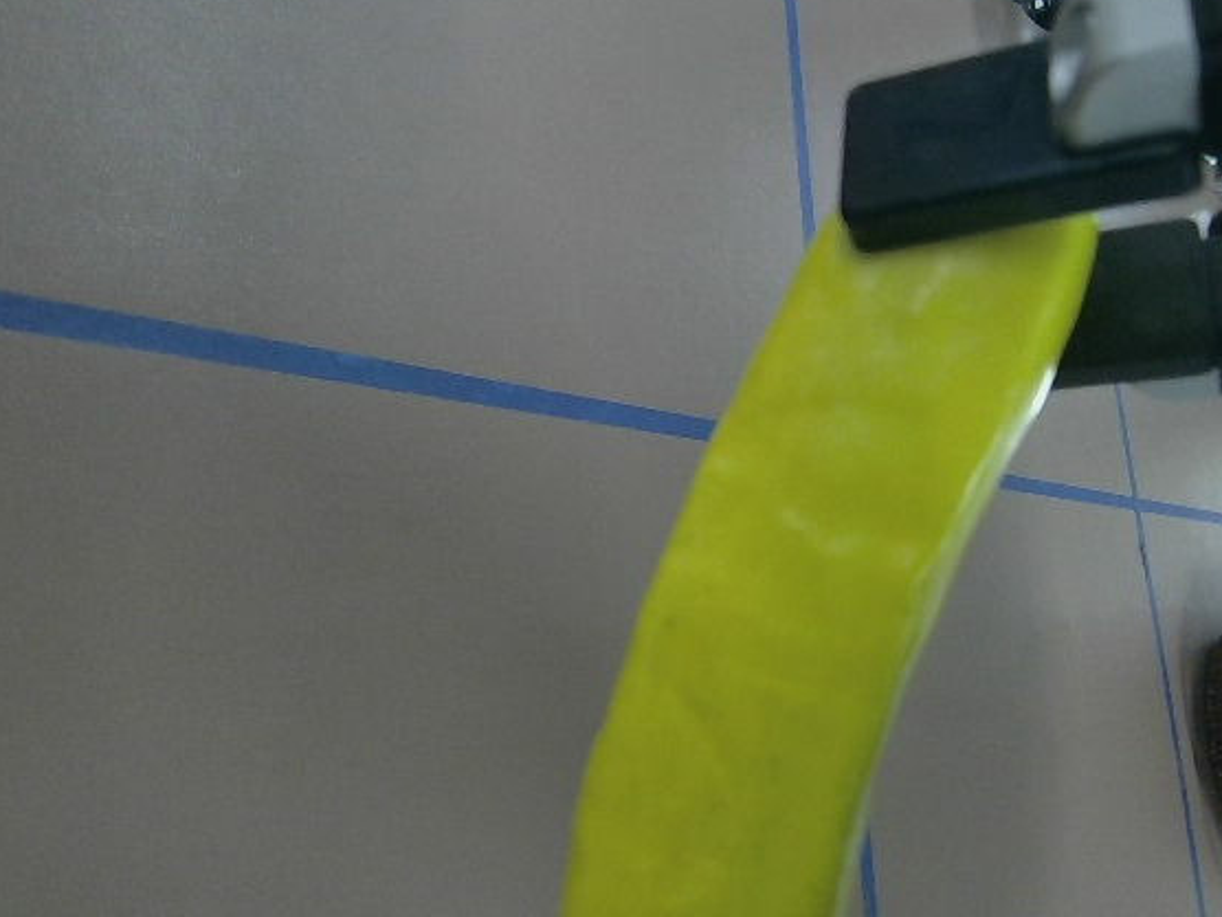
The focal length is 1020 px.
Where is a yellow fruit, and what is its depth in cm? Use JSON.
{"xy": [891, 394], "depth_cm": 14.4}
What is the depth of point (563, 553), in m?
0.384
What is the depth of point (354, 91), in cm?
36.2
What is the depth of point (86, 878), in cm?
25.5
